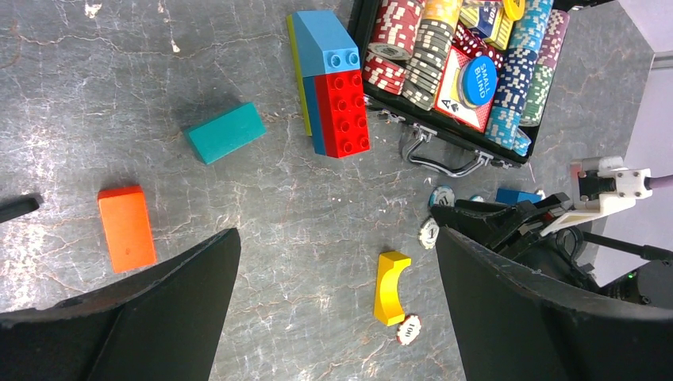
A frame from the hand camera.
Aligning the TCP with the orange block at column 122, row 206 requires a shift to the left.
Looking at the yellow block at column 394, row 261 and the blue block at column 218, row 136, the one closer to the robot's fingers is the blue block.
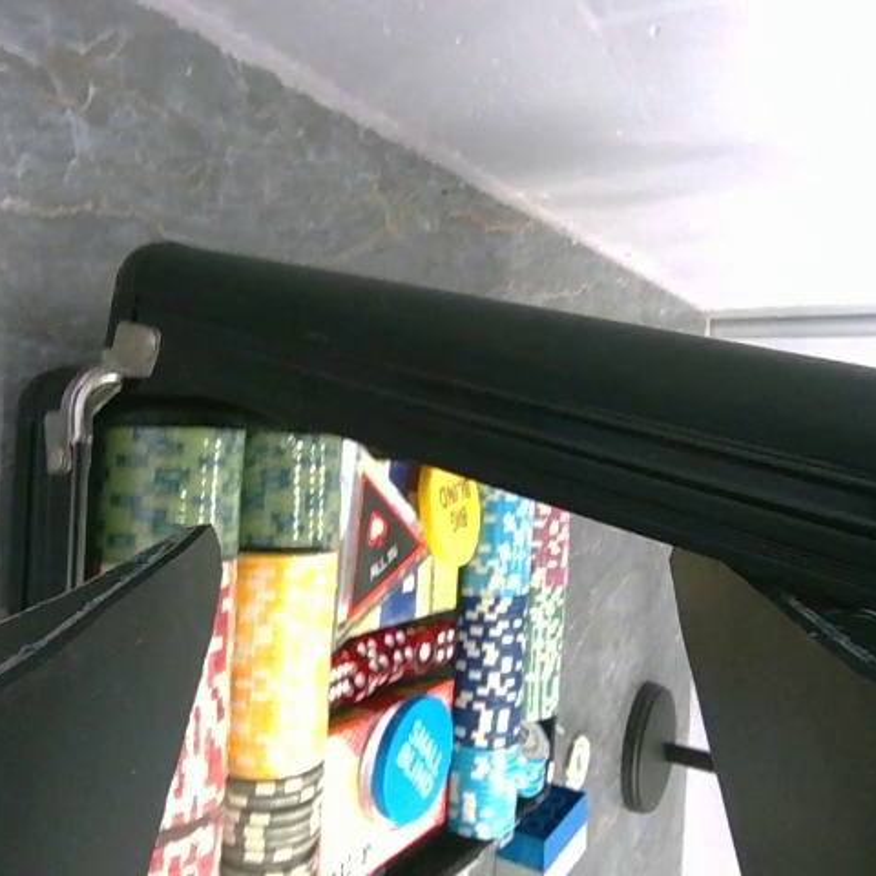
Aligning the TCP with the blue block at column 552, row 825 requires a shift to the right.
